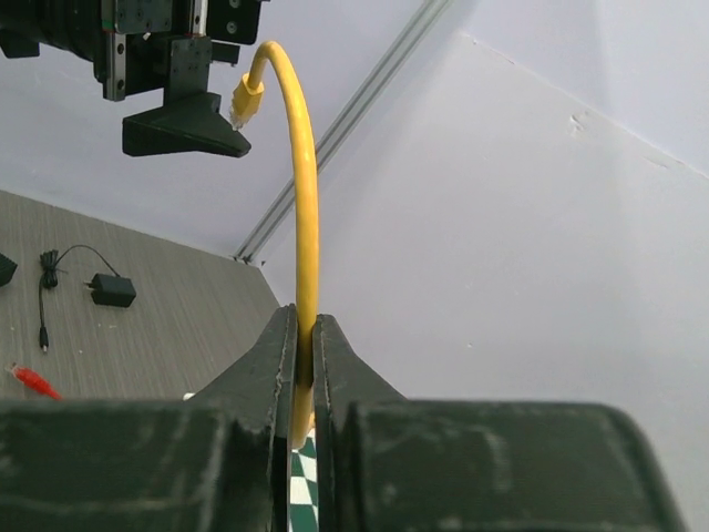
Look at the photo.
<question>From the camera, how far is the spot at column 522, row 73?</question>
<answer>0.763 metres</answer>
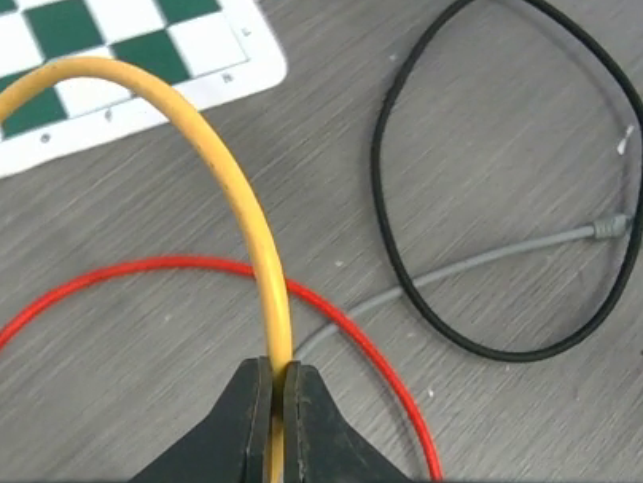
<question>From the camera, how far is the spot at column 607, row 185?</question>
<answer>0.454 metres</answer>
